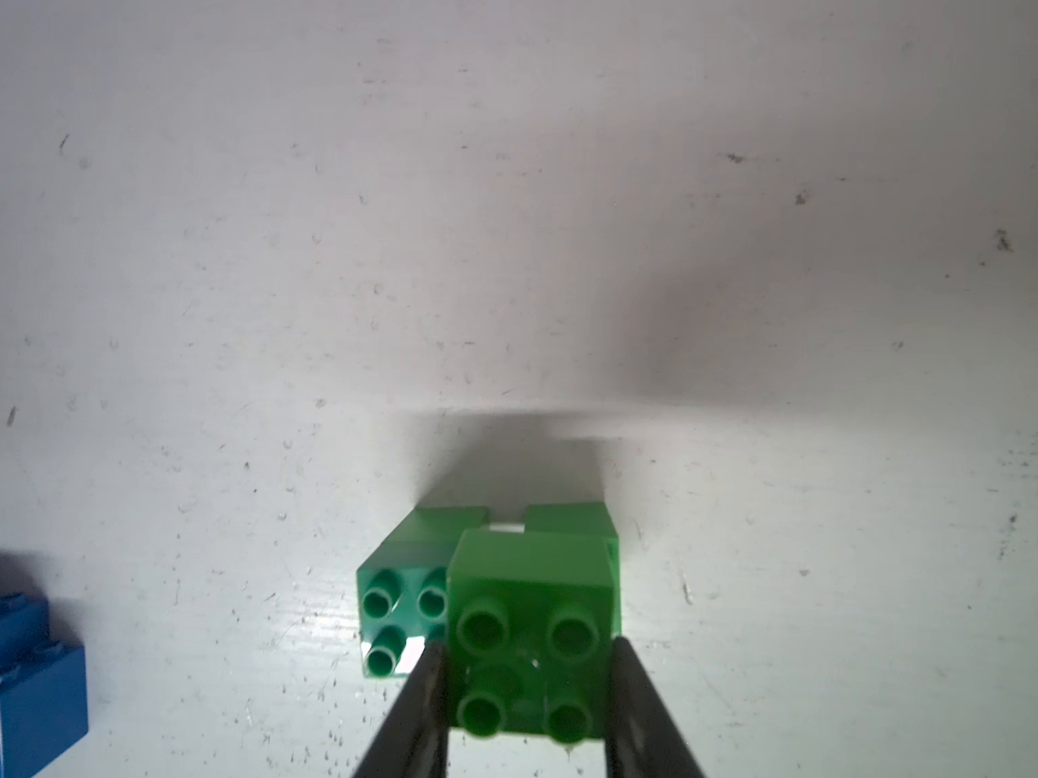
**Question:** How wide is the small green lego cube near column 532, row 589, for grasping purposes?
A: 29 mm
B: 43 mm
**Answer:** A

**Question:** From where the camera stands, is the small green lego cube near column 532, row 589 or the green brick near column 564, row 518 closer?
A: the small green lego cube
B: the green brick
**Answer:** A

